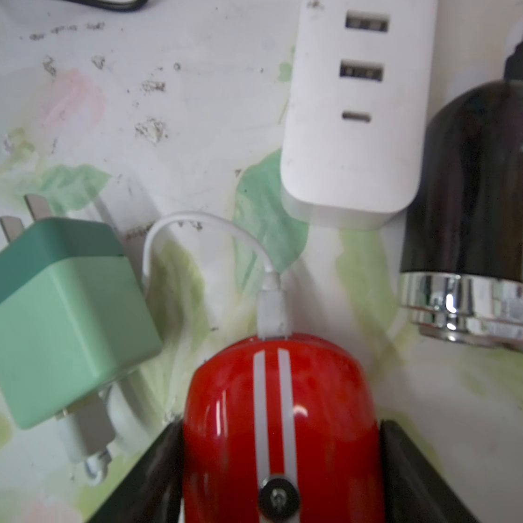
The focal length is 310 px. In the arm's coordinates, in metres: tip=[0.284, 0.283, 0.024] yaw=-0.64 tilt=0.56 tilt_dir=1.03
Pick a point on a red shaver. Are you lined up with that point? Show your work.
Red shaver: at (279, 384)
Where the gripper would land: (284, 435)
Gap right in the picture ~ 0.000 m
Gap up in the picture ~ 0.020 m
Picture right, in the arm's axes = (cos(yaw), sin(yaw)) = (cos(-0.64), sin(-0.64)) = (0.802, -0.597)
Picture up, in the arm's axes = (-sin(yaw), cos(yaw)) = (0.597, 0.802)
Move = gap right * picture right + gap up * picture up = 0.000 * (0.802, -0.597) + 0.020 * (0.597, 0.802) = (0.012, 0.016) m
Goal = tip + move = (0.284, 0.283) + (0.012, 0.016) = (0.296, 0.299) m
Length of the move = sqrt(0.012**2 + 0.016**2) = 0.02000 m
Lined up (within 0.02 m)? 0.02000 >= 0.02, so no
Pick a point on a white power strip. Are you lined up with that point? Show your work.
White power strip: at (361, 156)
Where the gripper would land: (284, 435)
Gap right in the picture ~ 0.022 m
Gap up in the picture ~ 0.078 m
Picture right, in the arm's axes = (cos(yaw), sin(yaw)) = (cos(-0.64), sin(-0.64)) = (0.802, -0.597)
Picture up, in the arm's axes = (-sin(yaw), cos(yaw)) = (0.597, 0.802)
Move = gap right * picture right + gap up * picture up = 0.022 * (0.802, -0.597) + 0.078 * (0.597, 0.802) = (0.064, 0.049) m
Goal = tip + move = (0.284, 0.283) + (0.064, 0.049) = (0.348, 0.332) m
Length of the move = sqrt(0.064**2 + 0.049**2) = 0.081 m
Lined up (within 0.02 m)? 0.081 >= 0.02, so no
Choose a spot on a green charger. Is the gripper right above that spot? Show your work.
Green charger: at (60, 321)
Where the gripper would land: (284, 435)
Gap right in the picture ~ -0.064 m
Gap up in the picture ~ 0.032 m
Picture right, in the arm's axes = (cos(yaw), sin(yaw)) = (cos(-0.64), sin(-0.64)) = (0.802, -0.597)
Picture up, in the arm's axes = (-sin(yaw), cos(yaw)) = (0.597, 0.802)
Move = gap right * picture right + gap up * picture up = -0.064 * (0.802, -0.597) + 0.032 * (0.597, 0.802) = (-0.032, 0.064) m
Goal = tip + move = (0.284, 0.283) + (-0.032, 0.064) = (0.252, 0.347) m
Length of the move = sqrt((-0.032)**2 + 0.064**2) = 0.072 m
Lined up (within 0.02 m)? 0.072 >= 0.02, so no
